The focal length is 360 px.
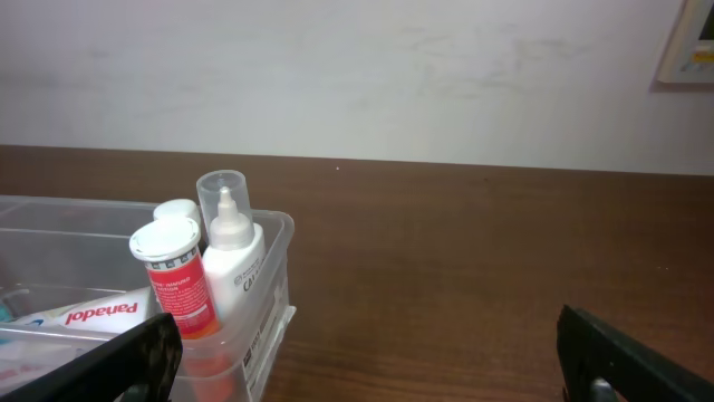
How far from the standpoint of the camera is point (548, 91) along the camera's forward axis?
21.49 inches

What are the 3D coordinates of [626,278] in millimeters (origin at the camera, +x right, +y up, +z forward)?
(273, -79, 359)

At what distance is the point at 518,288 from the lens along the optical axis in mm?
349

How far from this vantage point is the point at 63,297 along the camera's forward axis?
0.35m

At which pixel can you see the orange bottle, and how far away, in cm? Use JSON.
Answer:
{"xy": [174, 280], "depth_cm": 19.3}

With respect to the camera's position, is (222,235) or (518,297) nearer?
(222,235)

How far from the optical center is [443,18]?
1.704 ft

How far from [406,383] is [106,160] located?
65.6 centimetres

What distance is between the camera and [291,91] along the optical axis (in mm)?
598

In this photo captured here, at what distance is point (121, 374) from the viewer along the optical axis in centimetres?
6.9

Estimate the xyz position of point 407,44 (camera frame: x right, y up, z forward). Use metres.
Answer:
(0.081, 0.233, 0.542)

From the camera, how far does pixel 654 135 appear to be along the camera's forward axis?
21.88 inches

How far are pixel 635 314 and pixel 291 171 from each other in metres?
0.47

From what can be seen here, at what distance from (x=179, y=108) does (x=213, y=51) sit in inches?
4.96

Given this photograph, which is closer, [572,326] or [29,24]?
[572,326]

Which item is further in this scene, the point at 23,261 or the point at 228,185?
the point at 23,261

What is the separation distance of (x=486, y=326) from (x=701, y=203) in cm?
41.3

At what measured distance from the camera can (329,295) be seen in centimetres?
34.6
